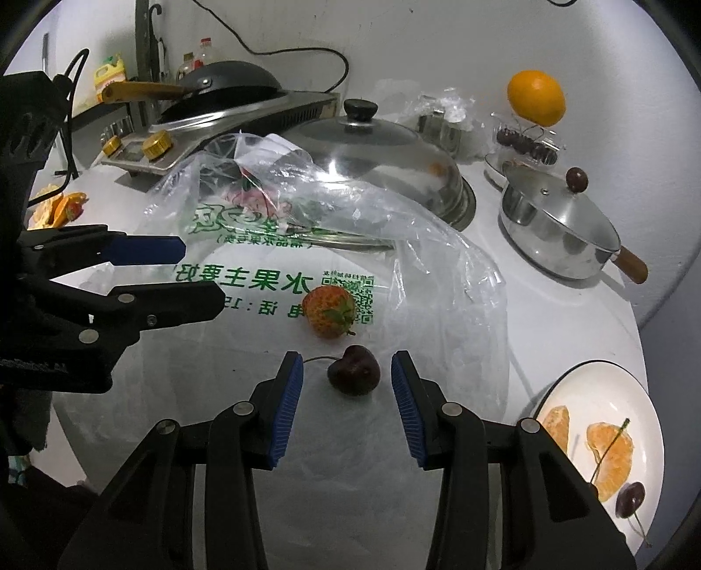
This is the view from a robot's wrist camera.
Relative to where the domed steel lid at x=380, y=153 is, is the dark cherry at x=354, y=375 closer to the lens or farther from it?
closer
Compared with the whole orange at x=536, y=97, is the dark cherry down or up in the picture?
down
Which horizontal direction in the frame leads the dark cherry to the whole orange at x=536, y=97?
right
